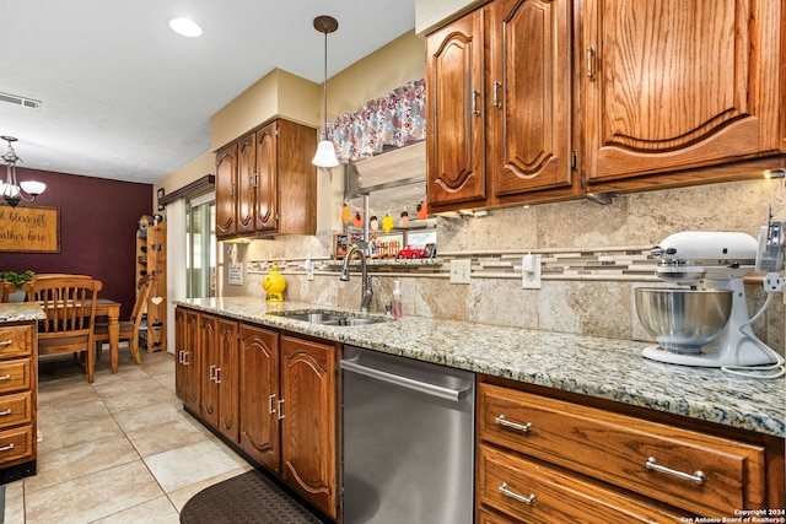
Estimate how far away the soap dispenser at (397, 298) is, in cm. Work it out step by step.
Edges: (397, 279), (397, 318)
True size ≈ 20.9 cm
Apparent size = 318 − 279 = 39 px
Focal length ≈ 400 px
Depth = focal length × true size / apparent size = 400 × 20.9 / 39 = 214.4 cm
